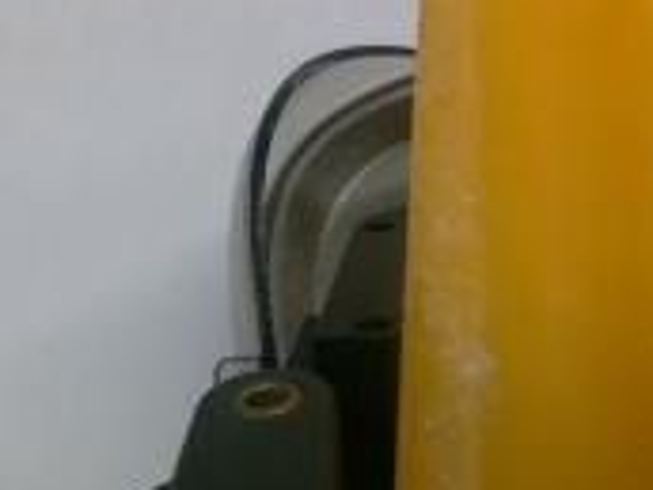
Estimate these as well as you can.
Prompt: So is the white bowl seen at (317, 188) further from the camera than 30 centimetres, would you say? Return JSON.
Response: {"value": false}

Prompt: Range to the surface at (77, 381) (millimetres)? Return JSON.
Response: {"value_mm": 168}

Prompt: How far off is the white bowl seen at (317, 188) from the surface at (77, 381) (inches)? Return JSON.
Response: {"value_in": 2.4}

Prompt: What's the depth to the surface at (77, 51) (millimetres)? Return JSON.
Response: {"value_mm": 195}

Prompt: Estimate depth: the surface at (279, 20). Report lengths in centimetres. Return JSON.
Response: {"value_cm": 19.9}

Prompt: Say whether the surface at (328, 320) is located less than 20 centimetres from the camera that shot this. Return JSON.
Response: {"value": true}

